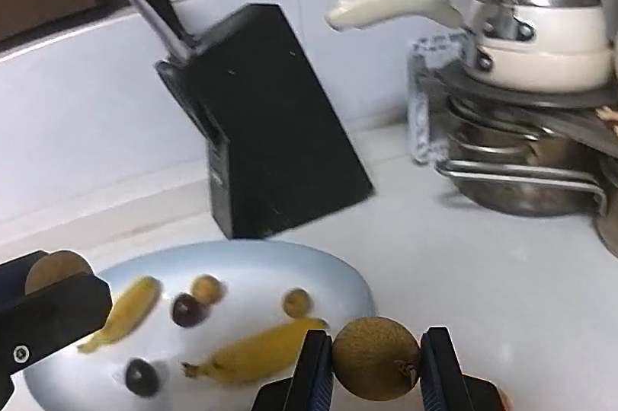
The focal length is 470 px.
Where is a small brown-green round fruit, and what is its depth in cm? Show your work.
Location: (374, 349)
Opposite edges: (376, 317), (376, 400)
Size in the image = 400 - 317 = 83 px
Physical size ≈ 2.1 cm
Distance = focal length * physical size / size in the image = 470 * 2.1 / 83 = 11.9 cm
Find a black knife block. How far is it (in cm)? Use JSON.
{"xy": [285, 164], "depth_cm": 45.6}
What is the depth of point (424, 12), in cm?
39.5
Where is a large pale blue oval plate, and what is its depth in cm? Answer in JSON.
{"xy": [82, 391], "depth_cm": 30.2}
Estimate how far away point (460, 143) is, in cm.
48.6
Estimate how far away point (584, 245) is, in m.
0.438
